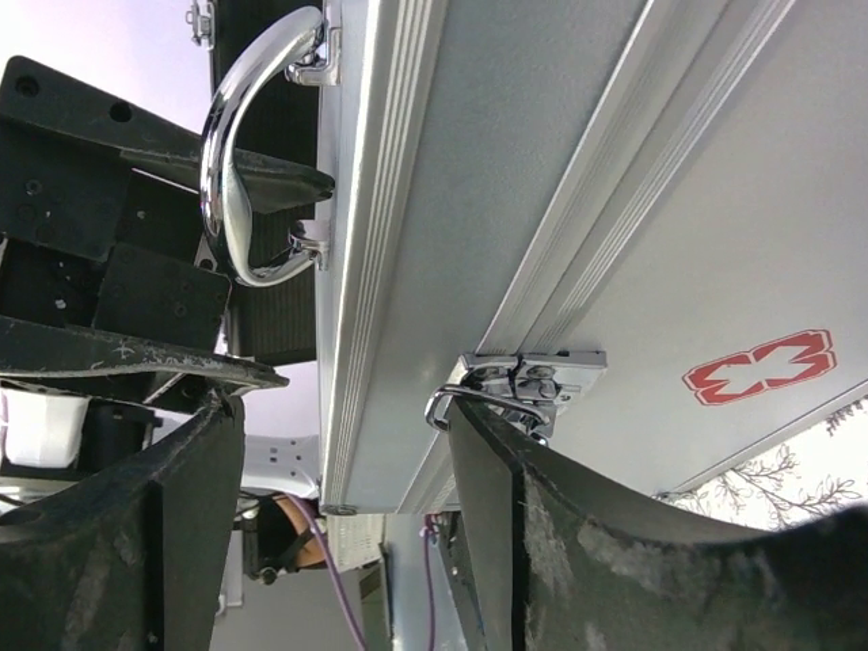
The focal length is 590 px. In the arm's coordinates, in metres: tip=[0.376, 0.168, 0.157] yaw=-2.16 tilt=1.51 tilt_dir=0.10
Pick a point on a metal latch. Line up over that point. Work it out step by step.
Metal latch: pixel (526, 385)
Going straight down, the gripper lands at: (550, 400)
Offset right in the picture ≈ 0.007 m (as if seen from straight overhead; perspective puts the point's pixel left of the landing spot)
Offset up in the picture ≈ 0.004 m
Picture right, in the arm's axes = (cos(yaw), sin(yaw)) = (cos(-2.16), sin(-2.16)) = (-0.556, -0.831)
Picture up, in the arm's axes = (-sin(yaw), cos(yaw)) = (0.831, -0.556)
Move = offset right * picture right + offset up * picture up = 0.007 * (-0.556, -0.831) + 0.004 * (0.831, -0.556) = (-0.001, -0.008) m
New position = tip + move = (0.376, 0.168) + (-0.001, -0.008) = (0.375, 0.160) m
Length of the move = sqrt((-0.001)^2 + (-0.008)^2) = 0.008 m
Lined up before moving (within 0.02 m)? 0.008 < 0.02, so yes
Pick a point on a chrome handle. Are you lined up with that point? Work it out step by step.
Chrome handle: pixel (284, 46)
Going straight down, the gripper lands at: (550, 400)
Offset right in the picture ≈ 0.005 m (as if seen from straight overhead; perspective puts the point's pixel left of the landing spot)
Offset up in the picture ≈ 0.088 m
Picture right, in the arm's axes = (cos(yaw), sin(yaw)) = (cos(-2.16), sin(-2.16)) = (-0.556, -0.831)
Picture up, in the arm's axes = (-sin(yaw), cos(yaw)) = (0.831, -0.556)
Move = offset right * picture right + offset up * picture up = 0.005 * (-0.556, -0.831) + 0.088 * (0.831, -0.556) = (0.070, -0.053) m
New position = tip + move = (0.376, 0.168) + (0.070, -0.053) = (0.446, 0.115) m
Length of the move = sqrt(0.070^2 + (-0.053)^2) = 0.088 m
Lined up (within 0.02 m)? 0.088 >= 0.02, so no
